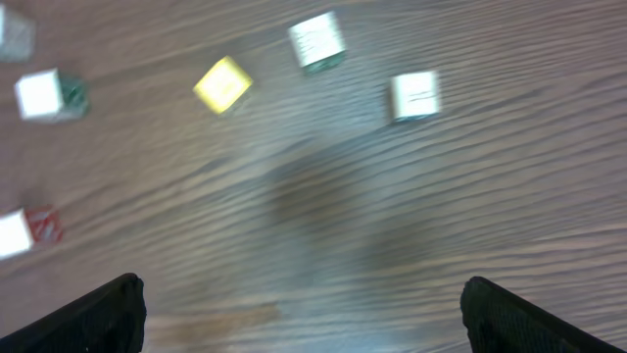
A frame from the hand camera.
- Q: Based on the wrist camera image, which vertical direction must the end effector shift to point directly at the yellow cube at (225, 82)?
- Up.
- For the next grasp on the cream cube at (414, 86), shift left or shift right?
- Right.
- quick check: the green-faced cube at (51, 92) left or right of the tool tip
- Left.
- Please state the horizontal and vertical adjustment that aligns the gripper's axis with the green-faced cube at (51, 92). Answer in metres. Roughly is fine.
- Left 0.20 meters, up 0.03 meters.
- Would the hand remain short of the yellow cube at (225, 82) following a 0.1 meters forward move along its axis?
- Yep.
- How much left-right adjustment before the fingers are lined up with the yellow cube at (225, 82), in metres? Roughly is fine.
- Left 0.06 meters.
